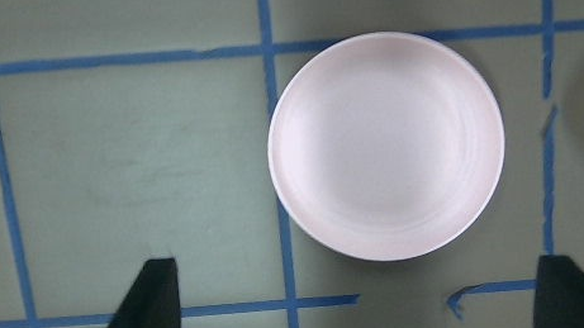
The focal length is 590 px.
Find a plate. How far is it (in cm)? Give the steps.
Position in the image: (388, 136)
Endpoints: (267, 146), (503, 146)
Apparent size = 503 - 267 = 236 px
Real size ≈ 19.9 cm
Depth = focal length * real size / apparent size = 590 * 19.9 / 236 = 49.8 cm
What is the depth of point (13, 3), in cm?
49.1
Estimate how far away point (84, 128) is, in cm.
51.3
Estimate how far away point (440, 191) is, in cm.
52.9
